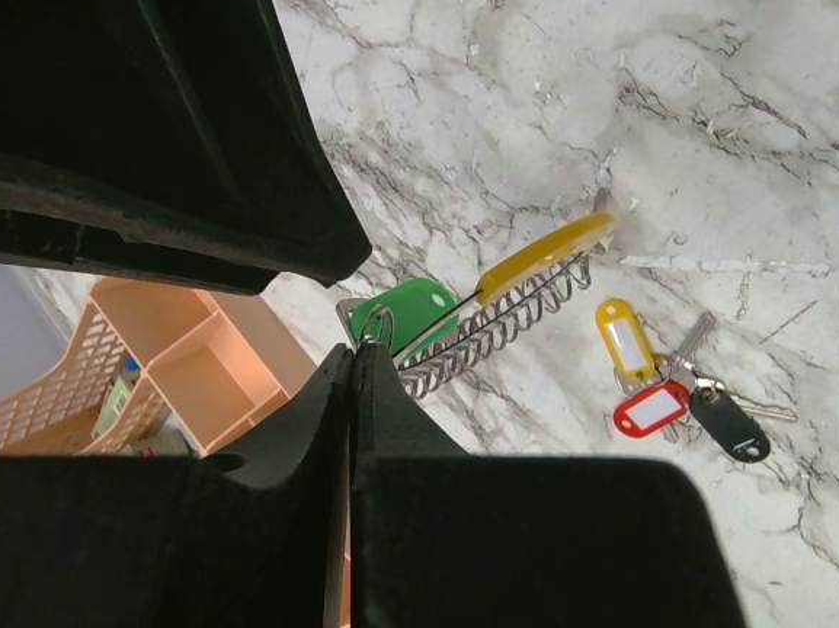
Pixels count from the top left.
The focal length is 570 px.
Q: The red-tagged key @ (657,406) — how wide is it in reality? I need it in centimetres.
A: 2
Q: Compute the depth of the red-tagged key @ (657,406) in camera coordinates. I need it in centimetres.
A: 32
